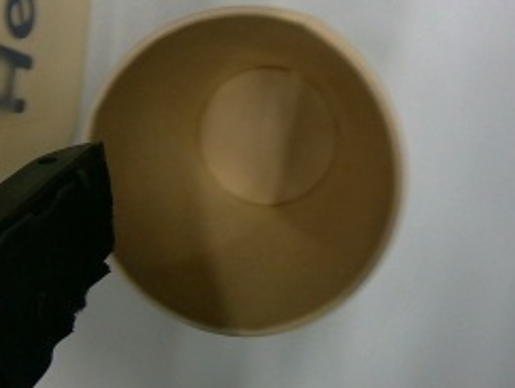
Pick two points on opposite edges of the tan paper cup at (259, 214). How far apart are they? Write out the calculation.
Real size ~ 7.4 cm
Edges: (217, 12), (284, 329)
Size in pixels = sqrt((284 - 217)**2 + (329 - 12)**2) = 324 px
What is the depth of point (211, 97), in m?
0.179
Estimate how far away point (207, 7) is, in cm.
17.7
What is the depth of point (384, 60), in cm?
17.7
